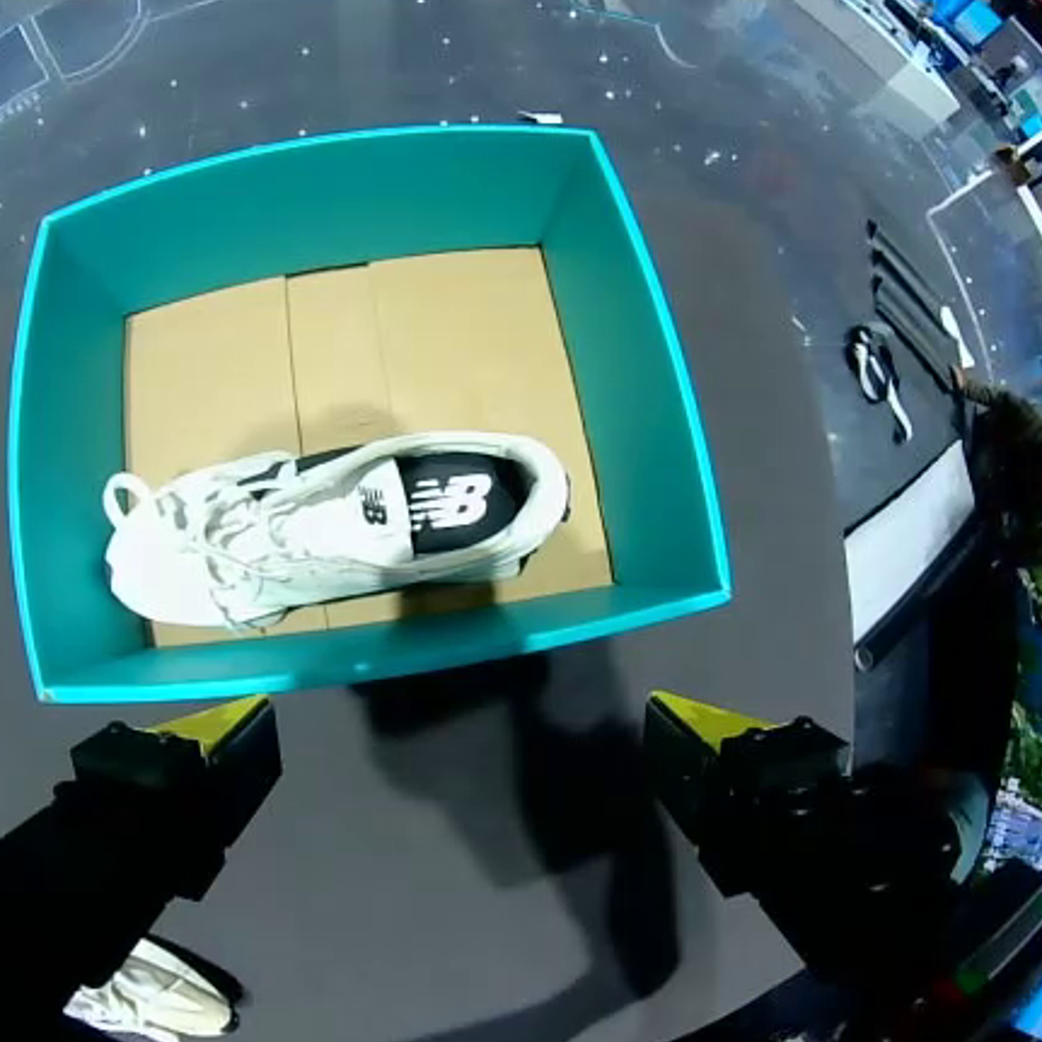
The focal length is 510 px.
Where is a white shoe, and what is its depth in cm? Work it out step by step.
Pixel: (342, 516)
Opposite edges: (328, 453), (348, 597)
Size in the image = √((348 - 328)² + (597 - 453)²) = 145 px
Physical size ≈ 7.6 cm
Depth = focal length · physical size / size in the image = 510 · 7.6 / 145 = 26.7 cm
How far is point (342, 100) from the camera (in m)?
1.108
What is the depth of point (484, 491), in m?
0.312
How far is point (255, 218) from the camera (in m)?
0.284
